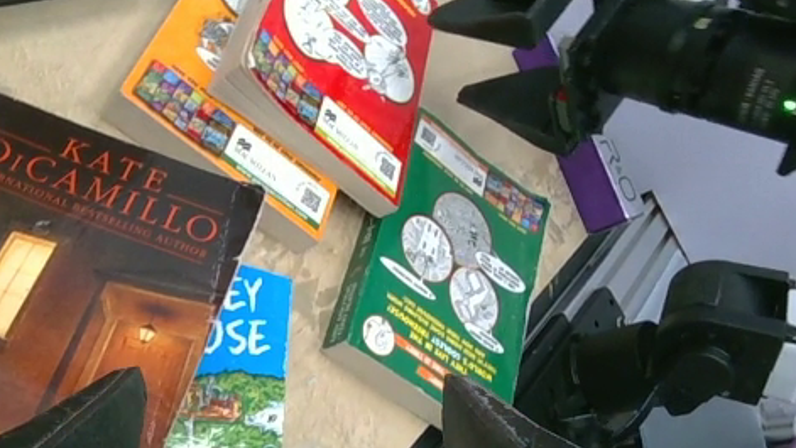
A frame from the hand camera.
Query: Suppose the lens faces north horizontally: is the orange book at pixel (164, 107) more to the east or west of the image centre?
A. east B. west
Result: B
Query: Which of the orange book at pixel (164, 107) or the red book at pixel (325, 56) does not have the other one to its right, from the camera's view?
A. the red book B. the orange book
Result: A
